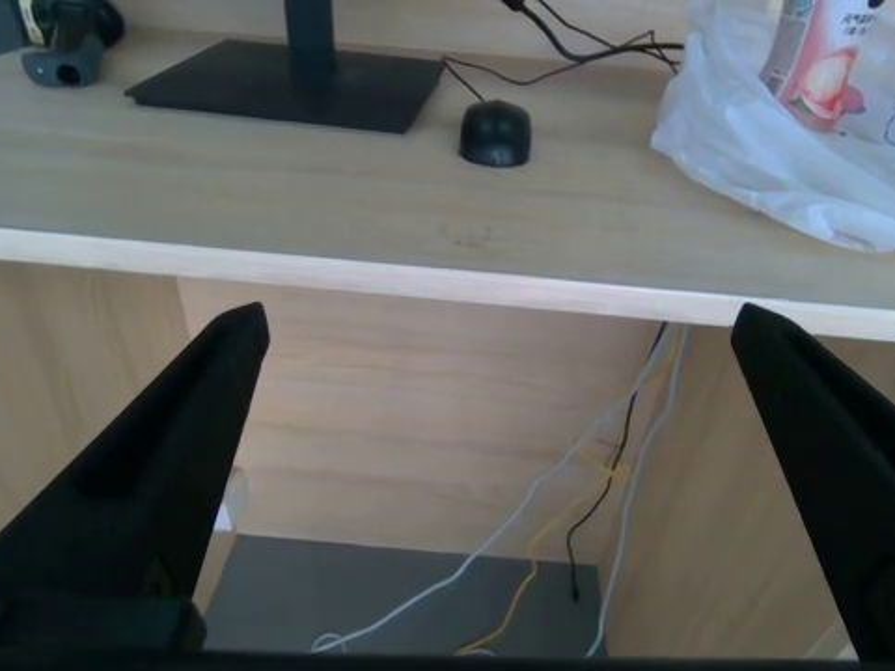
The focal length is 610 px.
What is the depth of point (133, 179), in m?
0.353
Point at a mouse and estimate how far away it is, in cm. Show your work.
Position in the image: (495, 129)
Edge pixels: (461, 134), (530, 134)
Apparent size = 530 - 461 = 69 px
True size ≈ 4.7 cm
Depth = focal length × true size / apparent size = 610 × 4.7 / 69 = 41.6 cm
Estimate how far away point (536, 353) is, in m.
0.892
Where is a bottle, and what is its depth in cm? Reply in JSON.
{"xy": [823, 27], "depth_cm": 39.4}
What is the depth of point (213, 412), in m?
0.102
